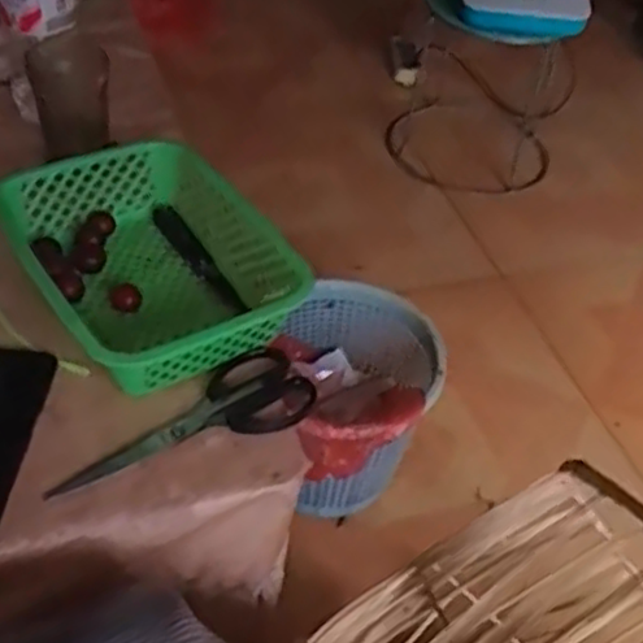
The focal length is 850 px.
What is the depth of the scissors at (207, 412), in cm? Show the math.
Edges: (47, 490), (308, 414)
Physical span parallel to the image plane ≈ 19.5 cm
Apparent span = √((308 - 47)² + (490 - 414)²) = 272 px
Depth = focal length × physical span / apparent span = 850 × 19.5 / 272 = 60.9 cm
